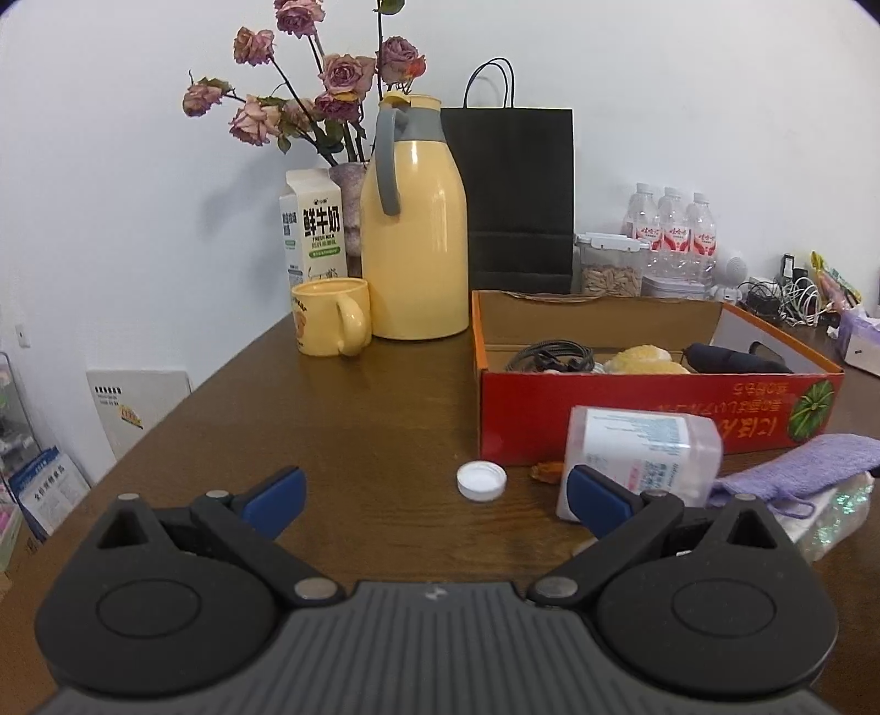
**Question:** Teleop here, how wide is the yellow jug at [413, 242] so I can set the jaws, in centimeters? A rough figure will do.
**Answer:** ~13 cm

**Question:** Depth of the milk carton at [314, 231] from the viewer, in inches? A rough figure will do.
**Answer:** ~22 in

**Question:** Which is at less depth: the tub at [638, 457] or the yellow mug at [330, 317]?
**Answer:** the tub

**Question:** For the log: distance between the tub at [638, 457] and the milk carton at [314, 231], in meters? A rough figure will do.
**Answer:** ~0.52 m

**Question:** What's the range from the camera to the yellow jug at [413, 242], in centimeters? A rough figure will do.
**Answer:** ~47 cm

